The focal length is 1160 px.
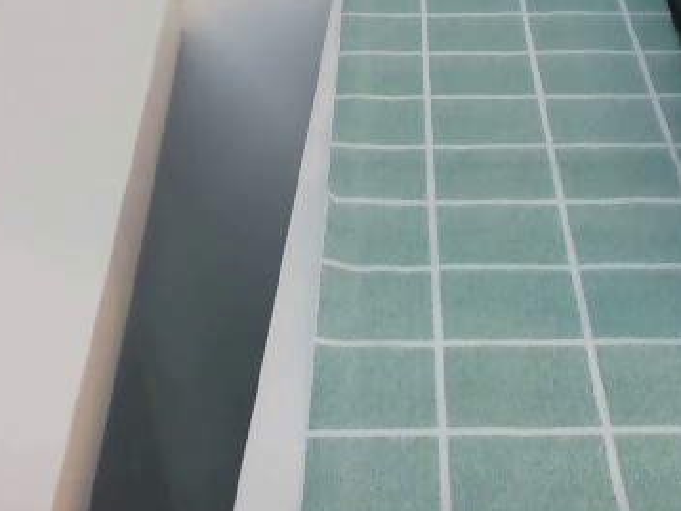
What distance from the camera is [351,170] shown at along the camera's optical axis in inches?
18.87

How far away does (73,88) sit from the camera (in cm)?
54.7

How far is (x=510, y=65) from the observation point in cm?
54.8

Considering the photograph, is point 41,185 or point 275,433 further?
point 41,185

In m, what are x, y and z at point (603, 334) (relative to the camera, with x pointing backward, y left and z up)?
(-0.389, -0.090, -0.027)

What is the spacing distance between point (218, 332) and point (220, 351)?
0.052ft

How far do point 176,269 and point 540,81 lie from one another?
0.286 m

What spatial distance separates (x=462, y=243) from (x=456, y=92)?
117mm

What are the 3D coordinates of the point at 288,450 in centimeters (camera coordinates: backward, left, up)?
(-35.2, 1.6, -6.0)

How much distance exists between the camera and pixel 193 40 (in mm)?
650

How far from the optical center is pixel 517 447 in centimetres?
34.8

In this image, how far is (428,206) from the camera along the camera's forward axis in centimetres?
45.6

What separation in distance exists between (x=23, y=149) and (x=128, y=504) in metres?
0.395

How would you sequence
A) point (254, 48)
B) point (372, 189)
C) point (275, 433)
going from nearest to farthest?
point (275, 433) → point (372, 189) → point (254, 48)

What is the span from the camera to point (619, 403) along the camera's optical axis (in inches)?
14.22

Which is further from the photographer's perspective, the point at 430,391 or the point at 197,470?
the point at 197,470

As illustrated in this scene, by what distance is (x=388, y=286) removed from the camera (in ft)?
1.363

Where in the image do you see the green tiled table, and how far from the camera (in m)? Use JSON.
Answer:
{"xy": [508, 376], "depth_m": 0.374}
